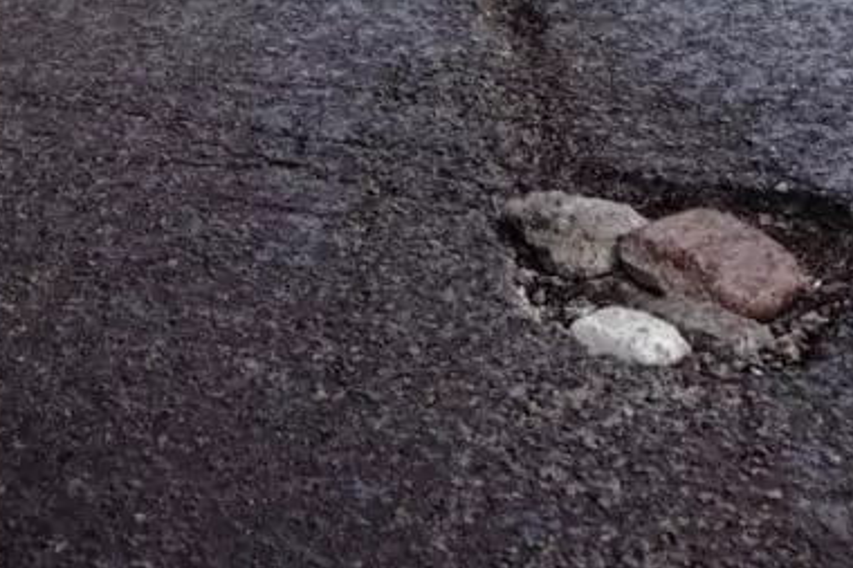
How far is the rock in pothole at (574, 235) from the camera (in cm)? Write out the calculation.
Edges: (504, 204), (640, 228)
Physical size ≈ 24.5 cm
Size in pixels = √((640 - 504)² + (228 - 204)²) = 138 px
Focal length ≈ 1630 px
Depth = focal length × physical size / size in pixels = 1630 × 24.5 / 138 = 289.4 cm
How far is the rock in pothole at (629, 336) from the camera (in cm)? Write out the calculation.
Edges: (570, 323), (691, 352)
Physical size ≈ 19.5 cm
Size in pixels = √((691 - 570)² + (352 - 323)²) = 124 px
Depth = focal length × physical size / size in pixels = 1630 × 19.5 / 124 = 256.3 cm
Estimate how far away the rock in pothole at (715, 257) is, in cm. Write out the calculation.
Edges: (622, 237), (811, 290)
Physical size ≈ 33.0 cm
Size in pixels = √((811 - 622)² + (290 - 237)²) = 196 px
Depth = focal length × physical size / size in pixels = 1630 × 33.0 / 196 = 274.4 cm
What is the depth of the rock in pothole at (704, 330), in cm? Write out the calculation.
Edges: (648, 300), (770, 346)
Physical size ≈ 20.9 cm
Size in pixels = √((770 - 648)² + (346 - 300)²) = 130 px
Depth = focal length × physical size / size in pixels = 1630 × 20.9 / 130 = 262.1 cm
